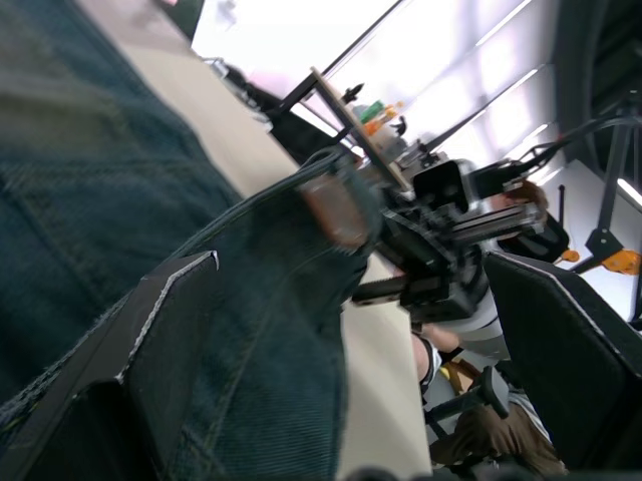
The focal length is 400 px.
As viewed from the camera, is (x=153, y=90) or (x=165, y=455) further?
(x=153, y=90)

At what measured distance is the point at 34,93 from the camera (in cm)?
19.3

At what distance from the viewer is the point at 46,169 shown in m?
0.165

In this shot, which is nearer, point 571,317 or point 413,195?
point 571,317

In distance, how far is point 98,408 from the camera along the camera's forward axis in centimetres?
5.6

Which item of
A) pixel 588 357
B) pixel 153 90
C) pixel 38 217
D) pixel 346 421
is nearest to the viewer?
pixel 588 357

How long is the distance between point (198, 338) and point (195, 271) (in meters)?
0.015

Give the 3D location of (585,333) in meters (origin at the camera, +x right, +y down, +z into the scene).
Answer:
(0.045, 0.017, 0.065)

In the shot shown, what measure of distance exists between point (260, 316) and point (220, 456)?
66mm

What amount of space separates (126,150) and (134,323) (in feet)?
0.610

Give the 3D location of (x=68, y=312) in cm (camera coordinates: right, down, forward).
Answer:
(-8.4, 2.7, 13.3)

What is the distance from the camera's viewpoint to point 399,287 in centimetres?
25.3

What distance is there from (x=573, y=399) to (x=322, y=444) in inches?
5.89

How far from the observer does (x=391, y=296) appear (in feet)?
0.856

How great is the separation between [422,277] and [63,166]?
199mm

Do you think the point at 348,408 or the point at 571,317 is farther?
the point at 348,408

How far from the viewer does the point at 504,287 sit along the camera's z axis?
9.5 centimetres

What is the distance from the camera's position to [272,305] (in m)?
0.203

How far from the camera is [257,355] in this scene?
186mm

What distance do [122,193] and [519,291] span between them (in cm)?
18.0

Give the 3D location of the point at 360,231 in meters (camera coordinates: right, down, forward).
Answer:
(0.021, 0.000, 0.193)

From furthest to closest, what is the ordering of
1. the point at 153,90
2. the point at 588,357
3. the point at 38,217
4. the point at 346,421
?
the point at 153,90 → the point at 346,421 → the point at 38,217 → the point at 588,357

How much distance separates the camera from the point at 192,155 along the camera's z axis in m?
0.290
